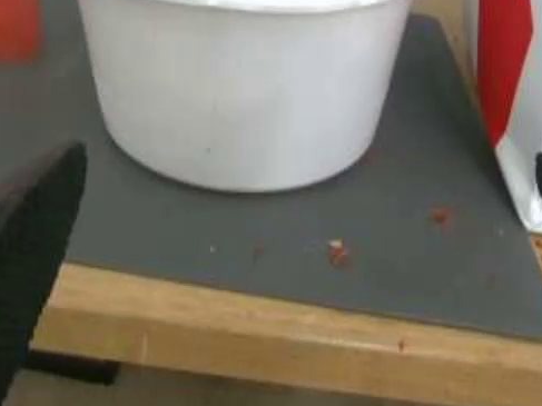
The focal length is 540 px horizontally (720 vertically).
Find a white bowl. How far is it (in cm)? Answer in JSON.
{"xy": [243, 21], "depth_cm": 25.0}
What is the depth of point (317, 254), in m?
0.28
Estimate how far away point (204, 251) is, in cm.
28.0
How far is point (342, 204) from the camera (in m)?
0.32
